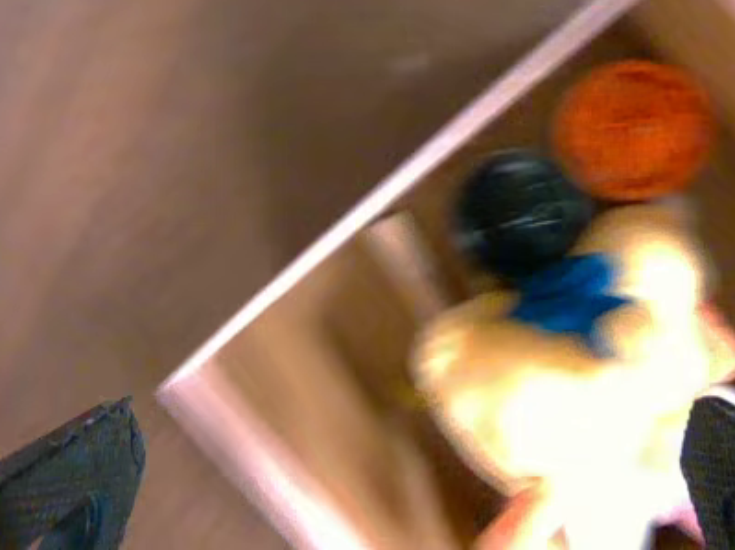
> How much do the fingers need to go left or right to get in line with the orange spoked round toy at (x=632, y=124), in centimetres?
right 8.4
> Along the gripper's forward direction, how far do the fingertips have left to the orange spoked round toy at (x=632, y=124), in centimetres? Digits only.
15.4
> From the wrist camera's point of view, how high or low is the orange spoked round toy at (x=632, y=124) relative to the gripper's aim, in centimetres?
up 0.4
